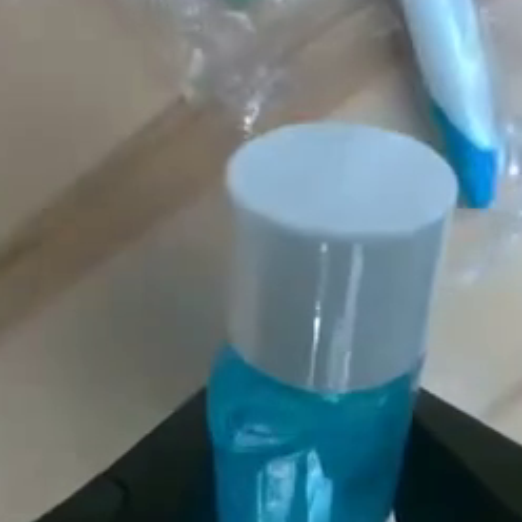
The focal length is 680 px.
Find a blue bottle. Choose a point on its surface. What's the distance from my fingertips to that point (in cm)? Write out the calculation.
Where the fingertips would meet: at (311, 410), depth: about 11.0 cm
Blue bottle: at (339, 188), depth: about 7.3 cm
Ahead = object depth - fingertip depth = 7.3 - 11.0 = -3.7 cm
Right of the fingertips: about 0.0 cm
Down from the fingertips: about -3.0 cm
Distance = sqrt(ahead^2 + right^2 + down^2) = sqrt((-3.7)^2 + 0.0^2 + (-3.0)^2) = 4.8 cm
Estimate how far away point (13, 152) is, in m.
0.095
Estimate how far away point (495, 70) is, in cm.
11.0
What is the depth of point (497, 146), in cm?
11.0
